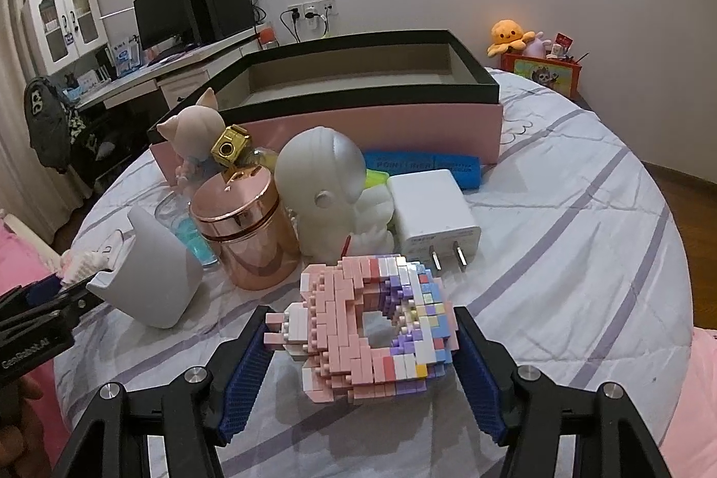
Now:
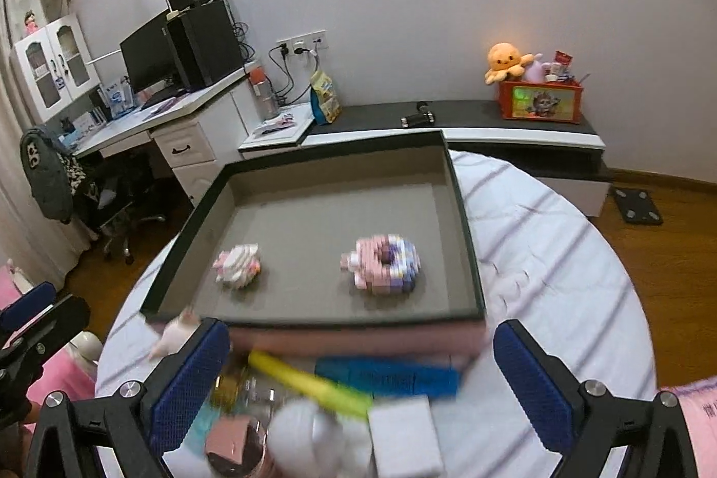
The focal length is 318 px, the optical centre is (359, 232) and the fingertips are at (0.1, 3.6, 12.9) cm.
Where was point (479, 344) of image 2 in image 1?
[497, 143]
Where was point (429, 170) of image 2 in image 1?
[434, 67]
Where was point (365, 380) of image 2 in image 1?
[383, 166]
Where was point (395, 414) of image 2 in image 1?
[416, 176]
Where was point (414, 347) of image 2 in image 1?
[431, 137]
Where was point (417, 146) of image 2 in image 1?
[424, 43]
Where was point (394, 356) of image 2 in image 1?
[412, 148]
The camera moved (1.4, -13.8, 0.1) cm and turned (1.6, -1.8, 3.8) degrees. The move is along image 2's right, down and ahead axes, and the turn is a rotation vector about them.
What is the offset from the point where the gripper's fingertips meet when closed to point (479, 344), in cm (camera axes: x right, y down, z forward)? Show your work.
In image 1: (497, 143)
Lens distortion: too large to triangulate
Estimated depth: about 19.5 cm
Right of the camera: about 8.2 cm
Down from the camera: about 7.6 cm
From the fingertips = (right, down, depth) - fingertips = (8.2, 7.6, 19.5) - (0.1, 3.6, 12.9) = (8.1, 4.0, 6.6) cm
Between the fingers? no
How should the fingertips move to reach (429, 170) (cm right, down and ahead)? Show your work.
In image 1: (434, 67)
Lens distortion: too large to triangulate
Estimated depth: about 35.5 cm
Right of the camera: about 8.0 cm
Down from the camera: about -7.3 cm
From the fingertips = (right, down, depth) - fingertips = (8.0, -7.3, 35.5) - (0.1, 3.6, 12.9) = (7.9, -10.9, 22.6) cm
Between the fingers? no
